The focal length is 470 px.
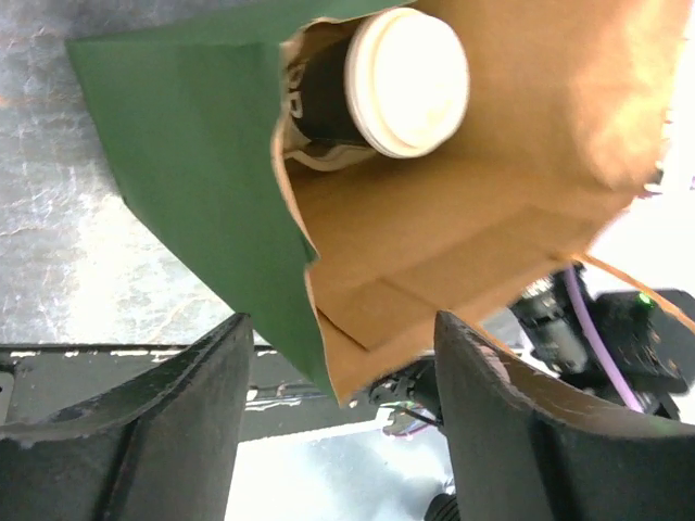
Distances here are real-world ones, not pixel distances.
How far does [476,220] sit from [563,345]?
0.17 m

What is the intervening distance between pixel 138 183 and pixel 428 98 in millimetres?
179

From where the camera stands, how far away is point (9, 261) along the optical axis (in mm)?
316

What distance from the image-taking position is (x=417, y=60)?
0.671 ft

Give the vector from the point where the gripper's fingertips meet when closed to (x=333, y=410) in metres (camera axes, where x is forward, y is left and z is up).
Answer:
(0.449, 0.015, -0.173)

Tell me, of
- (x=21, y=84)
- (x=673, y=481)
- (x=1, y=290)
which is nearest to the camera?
(x=673, y=481)

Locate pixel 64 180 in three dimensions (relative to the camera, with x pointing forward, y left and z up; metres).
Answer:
(0.318, 0.193, 0.055)

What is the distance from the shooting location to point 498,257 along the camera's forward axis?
8.94 inches

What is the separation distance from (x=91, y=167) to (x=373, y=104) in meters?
0.23

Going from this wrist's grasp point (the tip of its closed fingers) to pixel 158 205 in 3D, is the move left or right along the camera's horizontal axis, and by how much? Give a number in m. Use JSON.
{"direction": "left", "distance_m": 0.105}

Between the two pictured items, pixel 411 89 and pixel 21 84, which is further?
pixel 21 84

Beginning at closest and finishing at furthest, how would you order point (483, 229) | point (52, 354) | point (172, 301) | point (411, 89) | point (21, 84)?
point (411, 89), point (483, 229), point (21, 84), point (52, 354), point (172, 301)

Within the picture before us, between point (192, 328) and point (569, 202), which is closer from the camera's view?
point (569, 202)

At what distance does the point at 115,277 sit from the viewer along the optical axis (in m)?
0.36

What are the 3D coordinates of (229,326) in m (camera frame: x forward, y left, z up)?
(0.128, 0.032, -0.018)

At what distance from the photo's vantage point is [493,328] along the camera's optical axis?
0.78 metres

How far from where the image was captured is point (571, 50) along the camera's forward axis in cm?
24.4

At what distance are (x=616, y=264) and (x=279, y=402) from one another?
627mm

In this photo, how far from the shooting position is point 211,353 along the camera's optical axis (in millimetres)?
106

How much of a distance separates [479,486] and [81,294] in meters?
0.34

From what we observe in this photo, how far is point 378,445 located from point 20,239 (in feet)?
1.82

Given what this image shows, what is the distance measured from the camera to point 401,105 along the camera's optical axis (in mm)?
208

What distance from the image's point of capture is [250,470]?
21.44 inches

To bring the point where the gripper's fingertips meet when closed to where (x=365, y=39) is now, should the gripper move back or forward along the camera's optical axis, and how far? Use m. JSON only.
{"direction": "forward", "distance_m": 0.042}

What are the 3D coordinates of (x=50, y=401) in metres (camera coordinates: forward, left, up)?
(0.368, 0.235, -0.111)

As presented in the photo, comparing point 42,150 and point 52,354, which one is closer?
point 42,150

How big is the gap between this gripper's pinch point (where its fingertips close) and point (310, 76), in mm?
139
